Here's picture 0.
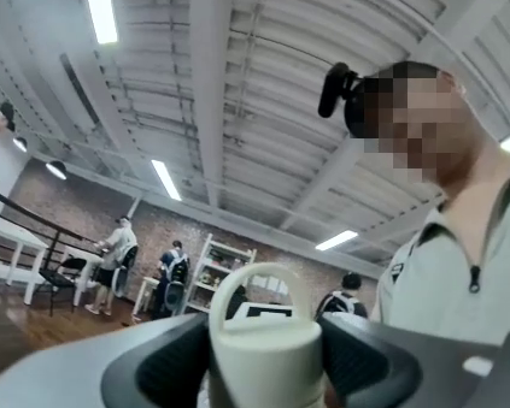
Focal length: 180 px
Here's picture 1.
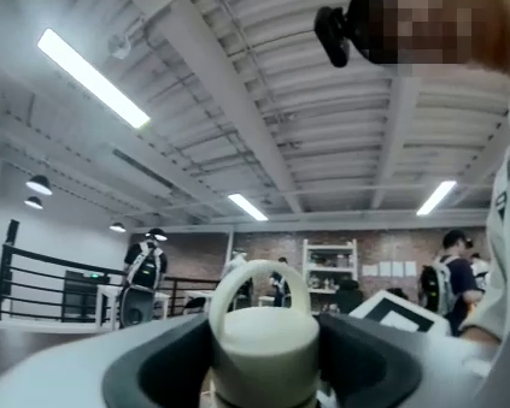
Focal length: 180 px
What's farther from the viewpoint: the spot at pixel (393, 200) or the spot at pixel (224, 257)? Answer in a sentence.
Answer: My answer is the spot at pixel (224, 257).
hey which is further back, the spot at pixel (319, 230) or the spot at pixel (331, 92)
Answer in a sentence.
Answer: The more distant is the spot at pixel (319, 230).
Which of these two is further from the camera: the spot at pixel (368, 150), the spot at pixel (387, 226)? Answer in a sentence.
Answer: The spot at pixel (387, 226), it's more distant.
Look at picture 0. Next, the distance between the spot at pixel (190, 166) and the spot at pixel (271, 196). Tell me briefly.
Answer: Approximately 161 cm.
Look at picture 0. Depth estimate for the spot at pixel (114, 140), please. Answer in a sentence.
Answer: That's 265 cm.
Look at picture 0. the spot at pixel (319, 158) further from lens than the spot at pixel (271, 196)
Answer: No.
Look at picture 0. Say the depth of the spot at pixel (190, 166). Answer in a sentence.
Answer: The camera is 335 cm from the spot at pixel (190, 166).
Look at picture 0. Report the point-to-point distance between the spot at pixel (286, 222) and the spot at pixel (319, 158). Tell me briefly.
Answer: Close to 161 cm.
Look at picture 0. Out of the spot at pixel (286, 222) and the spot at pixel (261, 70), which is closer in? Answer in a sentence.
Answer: The closer one is the spot at pixel (261, 70).
